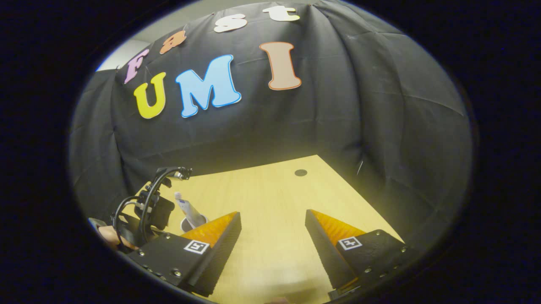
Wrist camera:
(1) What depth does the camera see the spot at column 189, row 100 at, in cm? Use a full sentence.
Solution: The camera is separated from the spot at column 189, row 100 by 58.0cm.
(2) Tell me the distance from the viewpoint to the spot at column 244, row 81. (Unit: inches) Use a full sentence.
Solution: The depth of the spot at column 244, row 81 is 21.2in.
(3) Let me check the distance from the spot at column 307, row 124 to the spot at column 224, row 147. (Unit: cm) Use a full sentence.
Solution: The estimated distance from the spot at column 224, row 147 to the spot at column 307, row 124 is 45.0cm.
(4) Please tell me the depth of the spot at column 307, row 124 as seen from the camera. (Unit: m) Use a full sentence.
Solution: From where the picture was taken, the spot at column 307, row 124 is about 0.643m away.
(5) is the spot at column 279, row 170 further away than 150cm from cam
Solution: Nope
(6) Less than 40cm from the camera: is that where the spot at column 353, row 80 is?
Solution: Nope
